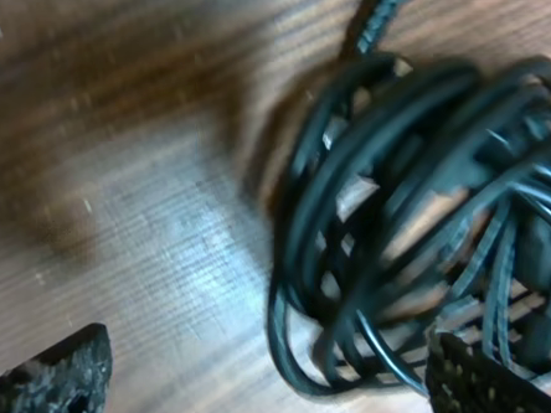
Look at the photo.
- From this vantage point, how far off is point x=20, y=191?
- 9.7 centimetres
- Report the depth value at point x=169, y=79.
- 9.5 centimetres
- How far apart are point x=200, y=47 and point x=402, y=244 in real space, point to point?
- 9.0 centimetres
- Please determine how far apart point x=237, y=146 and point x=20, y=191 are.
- 5.4 centimetres
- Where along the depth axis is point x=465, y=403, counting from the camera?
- 7.8 centimetres
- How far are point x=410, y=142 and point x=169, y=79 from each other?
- 6.2 centimetres
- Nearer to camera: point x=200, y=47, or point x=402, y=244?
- Point x=200, y=47
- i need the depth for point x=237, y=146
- 10.7 centimetres
